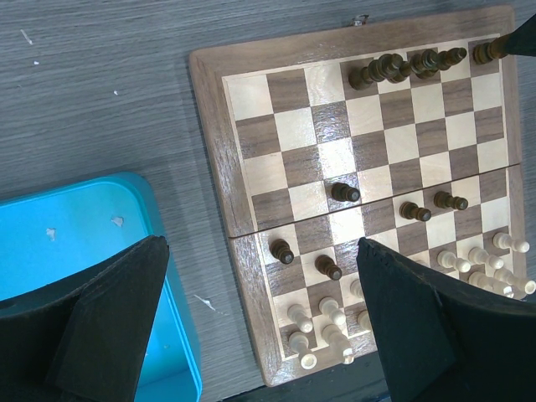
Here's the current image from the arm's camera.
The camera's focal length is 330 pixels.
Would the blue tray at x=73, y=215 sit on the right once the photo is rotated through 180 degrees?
yes
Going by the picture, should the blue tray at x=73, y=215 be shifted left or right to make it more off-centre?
left
